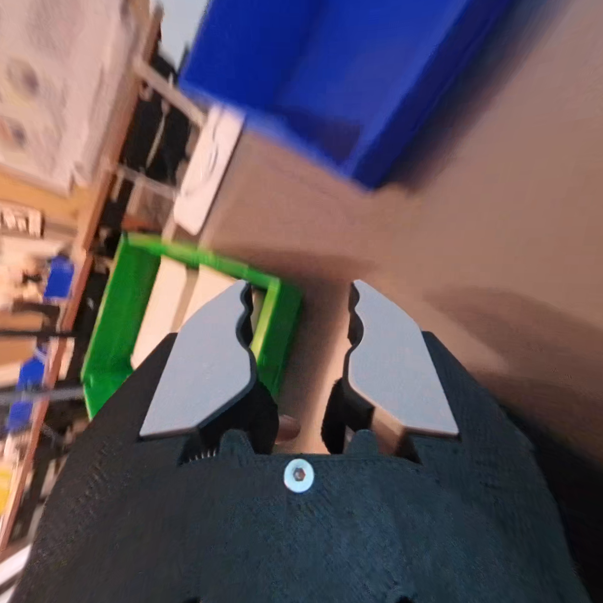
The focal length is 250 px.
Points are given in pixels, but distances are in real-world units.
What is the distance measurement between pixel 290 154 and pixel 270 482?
32.9cm

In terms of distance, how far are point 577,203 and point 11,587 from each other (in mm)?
1244

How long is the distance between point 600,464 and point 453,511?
125 millimetres

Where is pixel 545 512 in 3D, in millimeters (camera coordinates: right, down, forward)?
(46, 40, 48)

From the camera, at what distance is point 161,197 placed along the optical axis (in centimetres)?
299.8

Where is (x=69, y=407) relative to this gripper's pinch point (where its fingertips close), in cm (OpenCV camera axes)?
(-166.5, 76.8, 167.1)

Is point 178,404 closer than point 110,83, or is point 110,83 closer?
point 178,404

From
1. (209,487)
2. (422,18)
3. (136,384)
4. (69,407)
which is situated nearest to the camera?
(209,487)

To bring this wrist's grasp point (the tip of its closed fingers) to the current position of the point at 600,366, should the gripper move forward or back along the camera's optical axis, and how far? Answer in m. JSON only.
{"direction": "back", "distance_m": 0.030}

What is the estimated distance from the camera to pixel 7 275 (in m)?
1.80

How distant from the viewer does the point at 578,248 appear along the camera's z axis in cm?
12.6

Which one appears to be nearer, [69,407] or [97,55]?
[97,55]

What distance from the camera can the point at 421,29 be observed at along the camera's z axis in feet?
0.69

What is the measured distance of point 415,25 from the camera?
216mm

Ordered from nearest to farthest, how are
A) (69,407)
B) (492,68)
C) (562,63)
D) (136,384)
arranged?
(136,384) → (562,63) → (492,68) → (69,407)

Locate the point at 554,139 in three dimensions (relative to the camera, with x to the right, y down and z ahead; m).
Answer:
(0.140, -0.090, 0.140)

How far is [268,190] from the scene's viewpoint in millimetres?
318

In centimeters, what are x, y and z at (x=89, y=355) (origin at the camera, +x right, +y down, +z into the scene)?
(-29.6, 7.6, 35.3)

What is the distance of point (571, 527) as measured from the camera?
0.322 feet

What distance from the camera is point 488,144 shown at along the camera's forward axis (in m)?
0.16

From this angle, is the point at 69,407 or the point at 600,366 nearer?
the point at 600,366

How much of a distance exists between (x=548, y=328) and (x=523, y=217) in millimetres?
63

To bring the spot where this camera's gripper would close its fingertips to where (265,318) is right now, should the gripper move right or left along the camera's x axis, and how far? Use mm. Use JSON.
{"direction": "left", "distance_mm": 27}

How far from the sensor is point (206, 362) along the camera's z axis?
0.259 feet

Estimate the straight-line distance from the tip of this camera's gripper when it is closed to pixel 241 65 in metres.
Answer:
0.34

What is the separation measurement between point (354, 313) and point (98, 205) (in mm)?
1696

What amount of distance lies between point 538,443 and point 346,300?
5.34 inches
